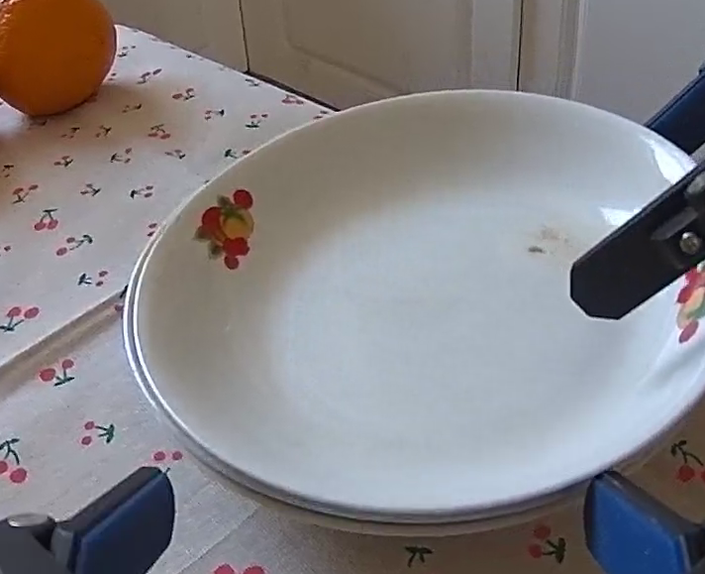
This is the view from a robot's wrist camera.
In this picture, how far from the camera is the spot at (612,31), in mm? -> 813 mm.
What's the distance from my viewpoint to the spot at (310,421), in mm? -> Somewhere near 186 mm.
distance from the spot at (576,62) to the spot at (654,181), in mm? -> The distance is about 732 mm.
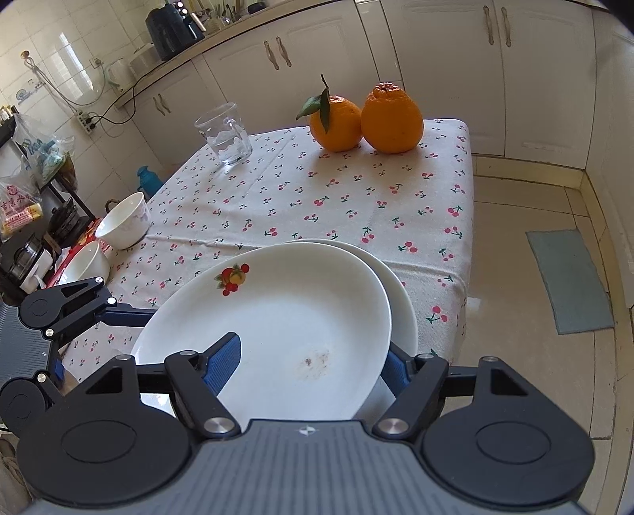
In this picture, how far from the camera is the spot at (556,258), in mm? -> 690 mm.
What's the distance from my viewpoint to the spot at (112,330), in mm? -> Somewhere near 317 mm.
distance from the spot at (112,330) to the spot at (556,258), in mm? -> The distance is about 1115 mm.
